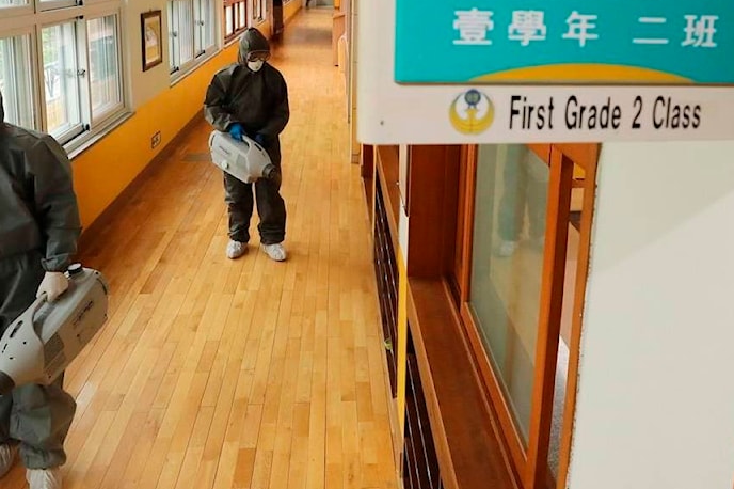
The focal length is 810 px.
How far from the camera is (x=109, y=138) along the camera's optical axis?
505cm

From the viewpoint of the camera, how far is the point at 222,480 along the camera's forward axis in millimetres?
1743

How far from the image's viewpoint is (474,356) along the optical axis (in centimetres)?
208

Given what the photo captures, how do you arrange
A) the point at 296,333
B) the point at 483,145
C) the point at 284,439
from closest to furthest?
the point at 483,145 < the point at 284,439 < the point at 296,333

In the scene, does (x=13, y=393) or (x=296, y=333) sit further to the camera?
(x=296, y=333)

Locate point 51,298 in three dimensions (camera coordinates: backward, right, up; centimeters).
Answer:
(-219, -86, -15)

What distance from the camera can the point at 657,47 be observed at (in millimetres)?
813

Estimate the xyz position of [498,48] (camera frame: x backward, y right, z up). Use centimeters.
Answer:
(-77, 12, 18)

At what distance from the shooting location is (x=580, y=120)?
2.71 feet

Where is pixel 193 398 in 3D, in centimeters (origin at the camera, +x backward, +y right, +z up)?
(-295, -63, -56)

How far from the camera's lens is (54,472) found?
1.93 metres

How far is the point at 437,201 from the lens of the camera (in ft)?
8.38

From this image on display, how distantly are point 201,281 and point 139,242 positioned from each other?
73cm

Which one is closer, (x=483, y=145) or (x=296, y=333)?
(x=483, y=145)

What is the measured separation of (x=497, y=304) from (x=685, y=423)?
1051 millimetres

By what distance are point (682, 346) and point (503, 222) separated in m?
0.99

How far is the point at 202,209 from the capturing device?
5424mm

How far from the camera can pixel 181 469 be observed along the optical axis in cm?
186

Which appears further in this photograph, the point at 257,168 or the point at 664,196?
the point at 257,168

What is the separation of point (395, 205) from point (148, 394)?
1.31 metres

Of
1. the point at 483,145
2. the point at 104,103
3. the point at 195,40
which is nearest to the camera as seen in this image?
the point at 483,145

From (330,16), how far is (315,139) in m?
16.9

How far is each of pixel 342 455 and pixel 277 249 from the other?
82.5 inches
